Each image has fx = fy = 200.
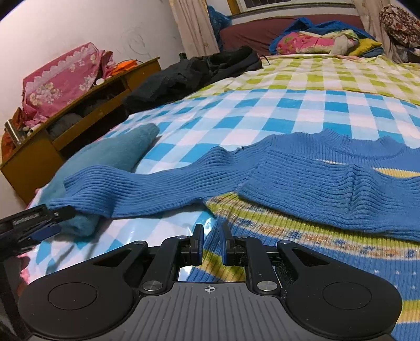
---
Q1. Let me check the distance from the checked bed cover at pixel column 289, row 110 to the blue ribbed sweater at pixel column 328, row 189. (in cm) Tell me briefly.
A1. 25.2 centimetres

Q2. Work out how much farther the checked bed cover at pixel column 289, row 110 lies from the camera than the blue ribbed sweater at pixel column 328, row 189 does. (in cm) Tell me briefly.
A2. 19.1 centimetres behind.

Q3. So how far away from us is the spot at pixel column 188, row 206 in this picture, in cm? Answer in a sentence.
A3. Its depth is about 24.2 centimetres.

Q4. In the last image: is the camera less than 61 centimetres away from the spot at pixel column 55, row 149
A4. No.

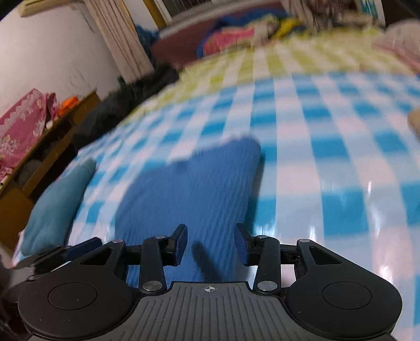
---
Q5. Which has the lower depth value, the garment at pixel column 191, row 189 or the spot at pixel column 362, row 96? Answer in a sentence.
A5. Pretty sure it's the garment at pixel column 191, row 189.

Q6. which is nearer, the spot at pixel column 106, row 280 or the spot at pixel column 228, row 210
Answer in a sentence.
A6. The spot at pixel column 106, row 280 is closest.

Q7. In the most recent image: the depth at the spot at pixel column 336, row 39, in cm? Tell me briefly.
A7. Approximately 61.9 centimetres.

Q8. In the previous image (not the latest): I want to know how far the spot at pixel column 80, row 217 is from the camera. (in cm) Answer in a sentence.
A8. The depth is 24.4 centimetres.

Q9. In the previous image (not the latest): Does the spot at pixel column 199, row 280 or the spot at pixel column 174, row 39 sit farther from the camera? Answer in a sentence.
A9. My answer is the spot at pixel column 174, row 39.

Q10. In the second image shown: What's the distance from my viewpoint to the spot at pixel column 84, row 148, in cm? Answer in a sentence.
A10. I'd estimate 84.3 centimetres.

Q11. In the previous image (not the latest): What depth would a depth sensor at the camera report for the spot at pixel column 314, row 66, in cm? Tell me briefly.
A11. Close to 61.9 centimetres.

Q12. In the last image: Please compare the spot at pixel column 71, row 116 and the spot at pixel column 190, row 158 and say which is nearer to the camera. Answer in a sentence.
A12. Pretty sure it's the spot at pixel column 190, row 158.

